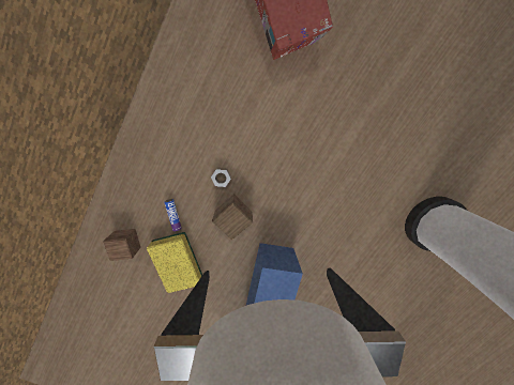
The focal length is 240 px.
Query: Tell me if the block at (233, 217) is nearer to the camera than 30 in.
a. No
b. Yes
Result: b
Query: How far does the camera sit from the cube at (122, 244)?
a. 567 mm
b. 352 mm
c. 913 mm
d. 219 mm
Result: b
